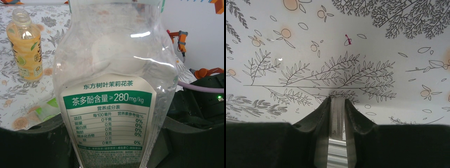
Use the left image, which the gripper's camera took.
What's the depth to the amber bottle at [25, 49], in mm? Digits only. 293
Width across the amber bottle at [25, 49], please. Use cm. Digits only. 6.2
